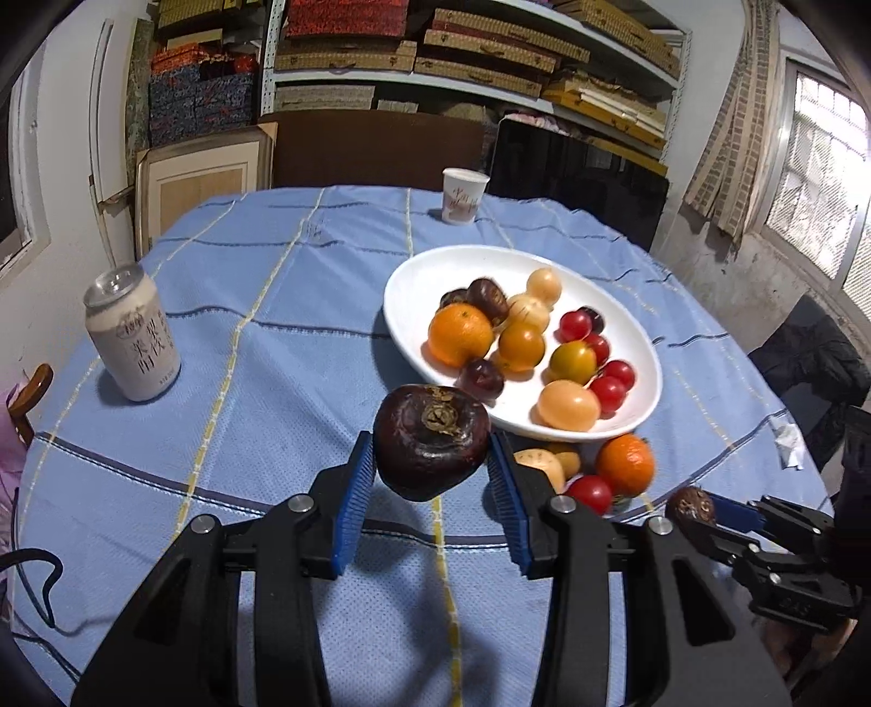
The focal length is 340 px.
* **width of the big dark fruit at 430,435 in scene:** 3.9 cm
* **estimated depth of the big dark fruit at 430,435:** 11.0 cm
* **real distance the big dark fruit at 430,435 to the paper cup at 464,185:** 44.6 cm
